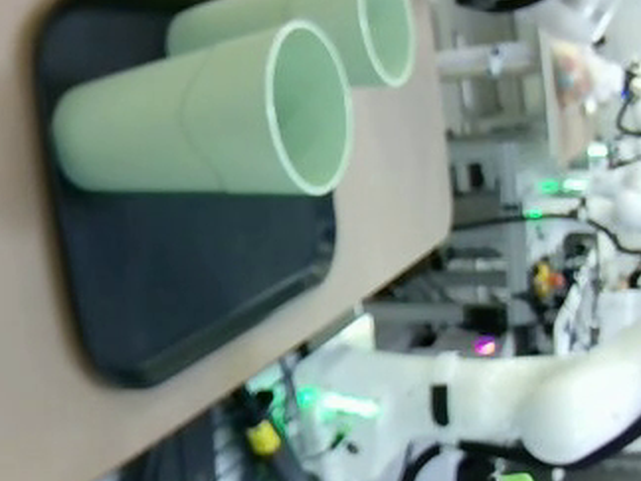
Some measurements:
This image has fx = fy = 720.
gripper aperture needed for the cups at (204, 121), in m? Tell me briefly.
To fit around the cups at (204, 121), the fingers should spread 0.075 m.

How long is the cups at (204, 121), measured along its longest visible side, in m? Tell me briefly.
Physically, the cups at (204, 121) is about 0.173 m in length.

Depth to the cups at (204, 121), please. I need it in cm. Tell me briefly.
The distance from the camera to the cups at (204, 121) is 34.0 cm.

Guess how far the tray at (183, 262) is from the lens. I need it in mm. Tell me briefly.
The depth of the tray at (183, 262) is 515 mm.

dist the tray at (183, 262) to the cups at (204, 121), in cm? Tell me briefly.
Measured in 3D, the distance from the tray at (183, 262) to the cups at (204, 121) is 19.0 cm.

